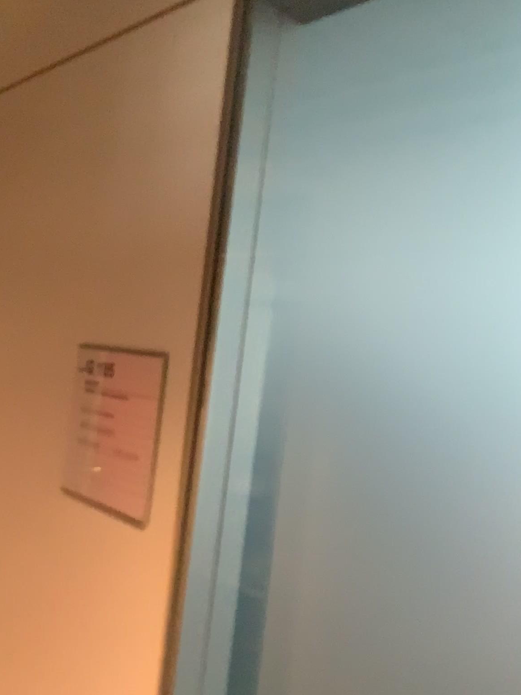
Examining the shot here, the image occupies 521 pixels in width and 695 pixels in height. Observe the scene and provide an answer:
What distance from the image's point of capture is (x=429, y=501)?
702 mm

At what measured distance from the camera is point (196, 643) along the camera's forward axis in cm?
82

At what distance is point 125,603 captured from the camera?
2.88 feet

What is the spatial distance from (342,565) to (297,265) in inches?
13.9

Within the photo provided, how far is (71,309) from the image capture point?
3.46 ft

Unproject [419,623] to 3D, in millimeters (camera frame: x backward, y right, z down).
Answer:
(-695, 156, 270)

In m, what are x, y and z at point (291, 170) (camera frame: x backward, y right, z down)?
(-0.88, 0.04, -0.21)

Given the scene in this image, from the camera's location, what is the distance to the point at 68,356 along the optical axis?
105cm

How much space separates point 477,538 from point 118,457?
18.2 inches

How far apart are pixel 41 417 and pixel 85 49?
57cm

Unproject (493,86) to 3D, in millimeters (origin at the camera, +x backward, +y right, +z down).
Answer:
(-698, 223, -249)

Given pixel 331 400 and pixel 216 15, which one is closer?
pixel 331 400

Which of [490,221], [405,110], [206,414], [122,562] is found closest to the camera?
[490,221]

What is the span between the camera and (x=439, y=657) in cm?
68

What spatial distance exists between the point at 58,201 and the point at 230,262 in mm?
429

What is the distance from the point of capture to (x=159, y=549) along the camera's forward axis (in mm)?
841

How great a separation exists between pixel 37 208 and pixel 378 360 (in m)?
0.68

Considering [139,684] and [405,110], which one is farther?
[139,684]

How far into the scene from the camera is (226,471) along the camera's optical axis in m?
0.84

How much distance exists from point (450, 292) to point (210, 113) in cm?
36

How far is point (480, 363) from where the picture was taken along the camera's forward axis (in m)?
0.68

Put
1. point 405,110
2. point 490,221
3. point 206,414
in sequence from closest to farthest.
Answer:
point 490,221 → point 405,110 → point 206,414

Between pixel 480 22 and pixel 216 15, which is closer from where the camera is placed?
pixel 480 22
